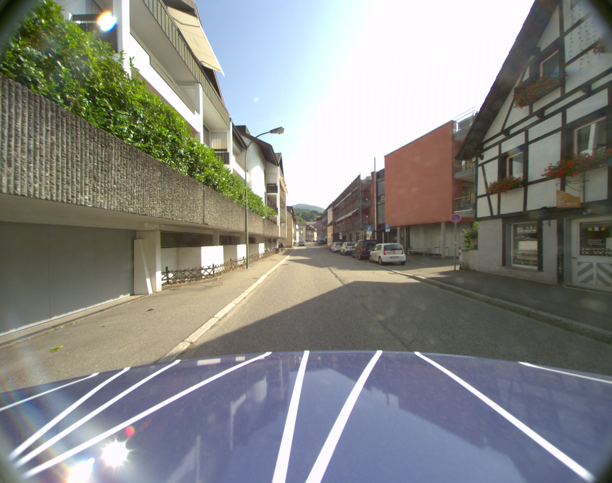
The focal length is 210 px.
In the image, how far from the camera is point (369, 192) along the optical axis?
95.1 feet

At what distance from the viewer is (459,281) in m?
8.58

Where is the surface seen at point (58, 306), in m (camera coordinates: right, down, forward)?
(-5.53, 1.40, 4.77)

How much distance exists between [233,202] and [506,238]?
11503 mm

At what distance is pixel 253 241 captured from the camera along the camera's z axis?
21193mm

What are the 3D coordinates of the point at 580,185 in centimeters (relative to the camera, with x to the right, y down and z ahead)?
(745, -157, 585)

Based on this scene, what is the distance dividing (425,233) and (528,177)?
14.8 metres

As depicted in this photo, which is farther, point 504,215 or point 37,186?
point 504,215

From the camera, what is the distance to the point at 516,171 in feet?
30.6

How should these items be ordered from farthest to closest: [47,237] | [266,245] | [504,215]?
[266,245] → [504,215] → [47,237]

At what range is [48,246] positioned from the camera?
4616 millimetres

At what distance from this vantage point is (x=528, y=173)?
7.27 m

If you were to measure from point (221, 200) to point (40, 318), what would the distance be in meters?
5.70

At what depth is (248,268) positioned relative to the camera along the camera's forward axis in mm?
12781

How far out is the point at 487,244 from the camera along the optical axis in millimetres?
9143

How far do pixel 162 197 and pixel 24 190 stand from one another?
2.53 meters

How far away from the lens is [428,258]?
18.7m

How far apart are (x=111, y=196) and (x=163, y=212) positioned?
137 centimetres

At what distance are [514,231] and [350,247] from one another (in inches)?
660

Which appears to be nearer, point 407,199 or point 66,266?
point 66,266

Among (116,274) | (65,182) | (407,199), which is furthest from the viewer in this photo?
(407,199)

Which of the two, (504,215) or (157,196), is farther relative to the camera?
(504,215)

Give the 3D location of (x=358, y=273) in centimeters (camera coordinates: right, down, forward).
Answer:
(270, 156, 1130)
